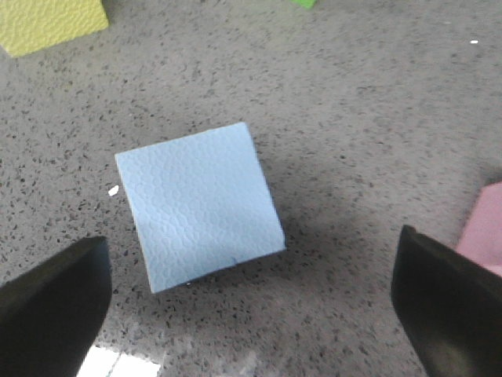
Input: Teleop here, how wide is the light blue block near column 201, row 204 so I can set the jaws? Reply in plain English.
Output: Best guess: 2.3 inches.
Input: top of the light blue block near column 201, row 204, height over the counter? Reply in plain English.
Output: Its top is 2.4 inches up.
